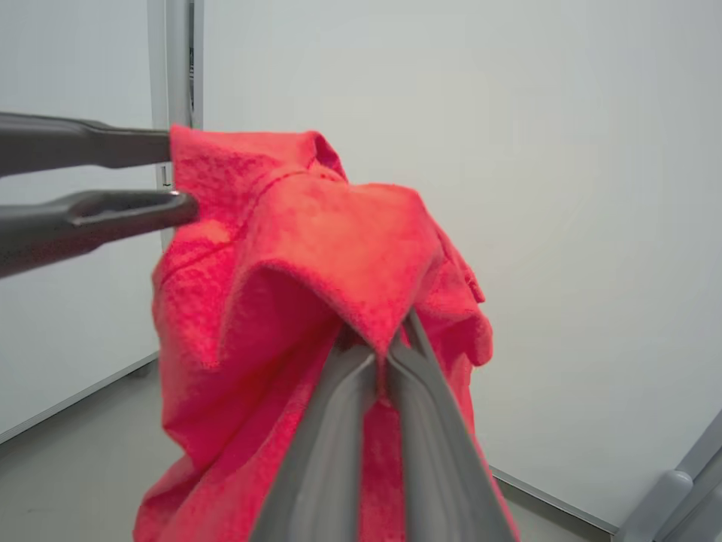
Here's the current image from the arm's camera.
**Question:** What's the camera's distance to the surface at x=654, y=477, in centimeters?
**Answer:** It's roughly 53.5 centimeters from the lens.

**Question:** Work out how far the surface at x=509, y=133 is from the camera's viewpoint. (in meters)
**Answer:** 0.521 meters.

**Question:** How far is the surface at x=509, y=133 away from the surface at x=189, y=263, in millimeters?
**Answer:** approx 515 millimeters

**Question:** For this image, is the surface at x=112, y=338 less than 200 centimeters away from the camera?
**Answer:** Yep

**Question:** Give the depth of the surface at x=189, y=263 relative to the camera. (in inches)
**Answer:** Close to 4.9 inches.

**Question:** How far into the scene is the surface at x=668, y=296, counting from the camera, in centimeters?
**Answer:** Maybe 47.7 centimeters.

